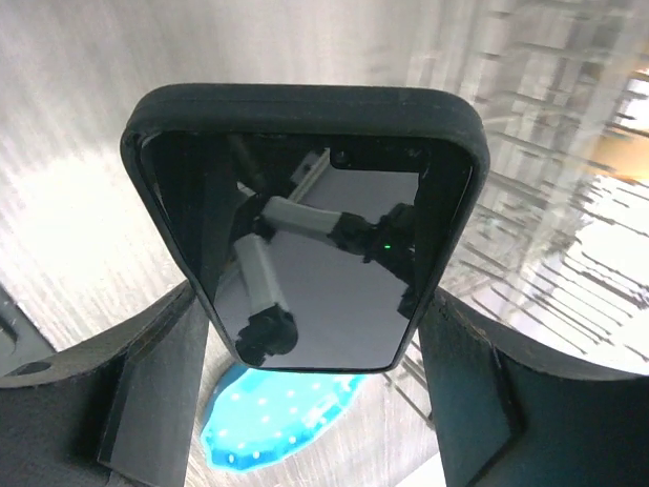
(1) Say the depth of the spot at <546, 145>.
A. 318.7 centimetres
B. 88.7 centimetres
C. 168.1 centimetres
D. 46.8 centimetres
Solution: D.
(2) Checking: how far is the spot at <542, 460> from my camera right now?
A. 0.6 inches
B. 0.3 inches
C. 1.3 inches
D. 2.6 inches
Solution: D.
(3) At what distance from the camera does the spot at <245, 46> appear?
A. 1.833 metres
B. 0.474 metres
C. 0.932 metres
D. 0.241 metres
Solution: D.
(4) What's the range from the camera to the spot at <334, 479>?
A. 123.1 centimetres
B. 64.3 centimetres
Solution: B.
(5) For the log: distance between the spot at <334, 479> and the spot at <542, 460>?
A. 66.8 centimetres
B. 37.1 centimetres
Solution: A.
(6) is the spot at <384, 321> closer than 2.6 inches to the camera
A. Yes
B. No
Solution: B.
